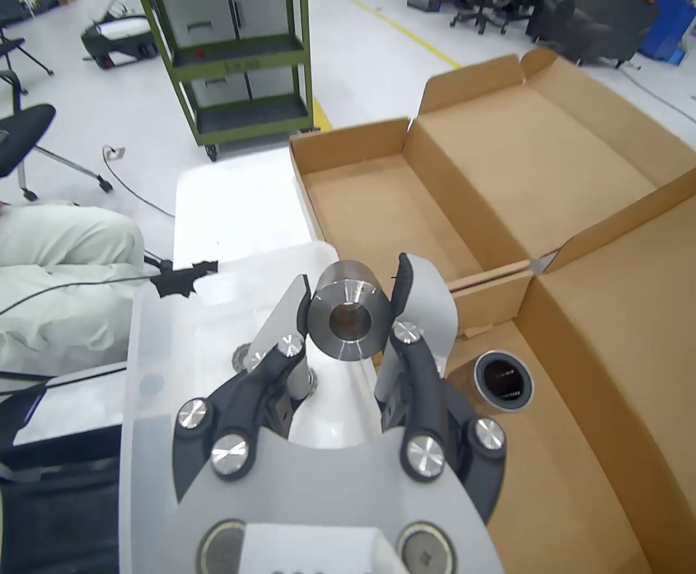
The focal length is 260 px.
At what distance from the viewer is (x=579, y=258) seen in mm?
246

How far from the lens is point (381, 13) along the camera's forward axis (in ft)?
9.118

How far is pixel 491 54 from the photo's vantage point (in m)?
2.243

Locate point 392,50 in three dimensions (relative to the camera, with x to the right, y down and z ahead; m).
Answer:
(0.483, -2.020, 2.228)

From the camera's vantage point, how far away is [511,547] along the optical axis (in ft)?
0.662

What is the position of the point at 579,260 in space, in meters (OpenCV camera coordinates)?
(0.240, -0.015, 0.245)

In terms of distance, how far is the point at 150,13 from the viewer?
2.806 feet

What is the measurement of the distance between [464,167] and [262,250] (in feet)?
1.005

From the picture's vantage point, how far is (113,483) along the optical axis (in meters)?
0.471

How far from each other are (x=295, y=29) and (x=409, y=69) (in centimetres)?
118.7

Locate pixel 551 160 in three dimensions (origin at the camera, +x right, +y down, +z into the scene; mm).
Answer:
(282, -153, 326)

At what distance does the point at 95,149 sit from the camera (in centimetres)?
146.2

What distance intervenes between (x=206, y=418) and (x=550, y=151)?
0.464 m

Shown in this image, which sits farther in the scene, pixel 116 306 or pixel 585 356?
pixel 116 306

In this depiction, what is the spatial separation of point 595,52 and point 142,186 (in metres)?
3.795

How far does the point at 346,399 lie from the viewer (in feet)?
0.907

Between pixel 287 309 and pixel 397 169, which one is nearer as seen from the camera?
pixel 287 309

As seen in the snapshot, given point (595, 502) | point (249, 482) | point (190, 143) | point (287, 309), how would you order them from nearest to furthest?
point (249, 482)
point (287, 309)
point (595, 502)
point (190, 143)

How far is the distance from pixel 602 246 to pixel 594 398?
146 millimetres

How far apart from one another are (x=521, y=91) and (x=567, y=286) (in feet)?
1.169

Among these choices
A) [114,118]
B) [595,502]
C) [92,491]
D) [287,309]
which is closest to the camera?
[287,309]

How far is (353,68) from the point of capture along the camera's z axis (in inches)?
79.14

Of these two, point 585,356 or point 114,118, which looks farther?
point 114,118
